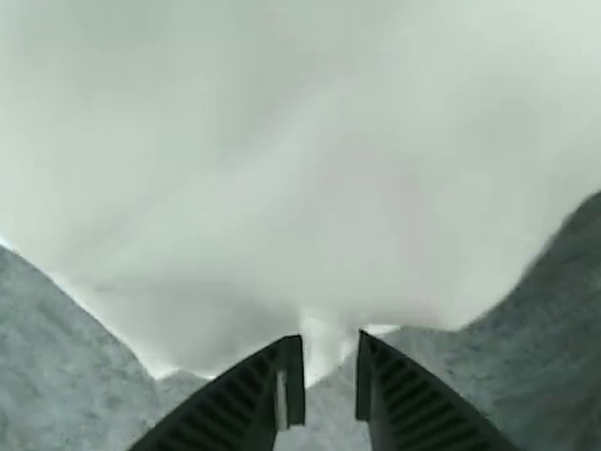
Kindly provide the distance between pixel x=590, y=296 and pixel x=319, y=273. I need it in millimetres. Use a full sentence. The vector from pixel x=590, y=296 to pixel x=319, y=273 has a length of 72mm.
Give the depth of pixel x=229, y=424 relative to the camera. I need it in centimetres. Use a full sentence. Pixel x=229, y=424 is at a depth of 9.9cm.
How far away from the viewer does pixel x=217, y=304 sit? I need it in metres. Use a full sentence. Relative to the camera, pixel x=217, y=304 sits at a depth of 0.136m.
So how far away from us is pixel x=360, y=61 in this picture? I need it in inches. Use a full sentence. Pixel x=360, y=61 lies at roughly 4.8in from the camera.
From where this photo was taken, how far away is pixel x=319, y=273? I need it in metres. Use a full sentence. In camera coordinates, pixel x=319, y=273 has a depth of 0.134m.
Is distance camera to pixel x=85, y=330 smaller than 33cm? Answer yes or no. yes
